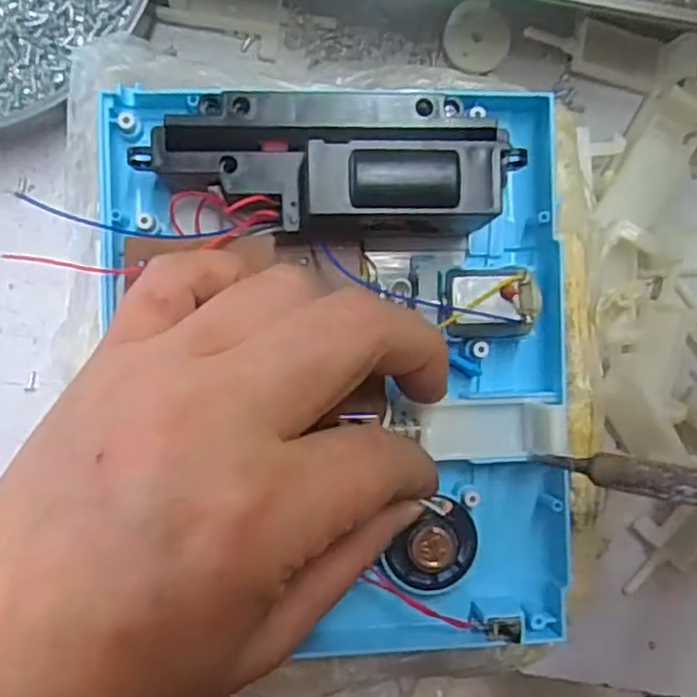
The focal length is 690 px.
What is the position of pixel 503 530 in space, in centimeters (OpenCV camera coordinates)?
(4.9, 5.7, 21.7)

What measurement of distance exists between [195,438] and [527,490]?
119mm

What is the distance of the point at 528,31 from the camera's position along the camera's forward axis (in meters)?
0.242

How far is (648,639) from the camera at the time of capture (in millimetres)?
252

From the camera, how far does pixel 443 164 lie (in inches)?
6.88

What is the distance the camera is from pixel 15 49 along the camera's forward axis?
0.735 feet

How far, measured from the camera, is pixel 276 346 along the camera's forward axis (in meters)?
0.151

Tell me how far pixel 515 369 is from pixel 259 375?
0.324 ft

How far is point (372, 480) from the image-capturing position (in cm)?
15.6

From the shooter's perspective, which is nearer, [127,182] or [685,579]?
[127,182]

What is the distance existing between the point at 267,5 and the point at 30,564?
19.0 centimetres

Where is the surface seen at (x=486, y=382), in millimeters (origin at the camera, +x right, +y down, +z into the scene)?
(43, 11, 216)

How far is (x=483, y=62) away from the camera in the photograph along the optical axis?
0.243 metres

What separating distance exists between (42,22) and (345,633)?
0.711ft

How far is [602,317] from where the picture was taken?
0.209 m

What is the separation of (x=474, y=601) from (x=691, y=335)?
4.94 inches

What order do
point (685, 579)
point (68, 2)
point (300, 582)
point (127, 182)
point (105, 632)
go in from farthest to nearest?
point (685, 579) > point (68, 2) > point (127, 182) > point (300, 582) > point (105, 632)

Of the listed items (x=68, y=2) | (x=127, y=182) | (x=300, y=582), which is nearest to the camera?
(x=300, y=582)

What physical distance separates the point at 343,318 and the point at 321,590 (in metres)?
0.068

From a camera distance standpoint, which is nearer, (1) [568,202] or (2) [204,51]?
(1) [568,202]

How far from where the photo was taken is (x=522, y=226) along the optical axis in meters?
0.214

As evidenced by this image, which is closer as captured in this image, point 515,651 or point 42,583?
point 42,583

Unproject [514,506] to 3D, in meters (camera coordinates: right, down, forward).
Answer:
(0.052, 0.050, 0.217)
